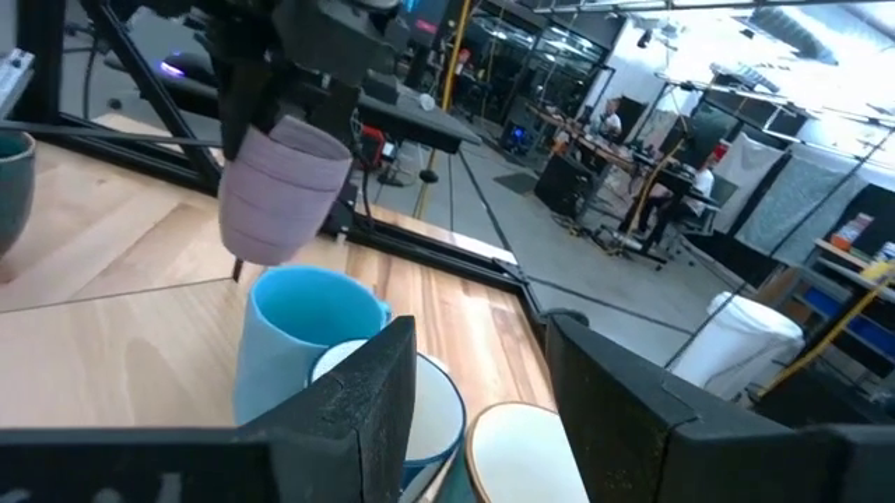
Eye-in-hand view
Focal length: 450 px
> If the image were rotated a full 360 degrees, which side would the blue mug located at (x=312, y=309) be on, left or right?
left
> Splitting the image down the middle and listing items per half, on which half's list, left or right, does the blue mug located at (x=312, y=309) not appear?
right
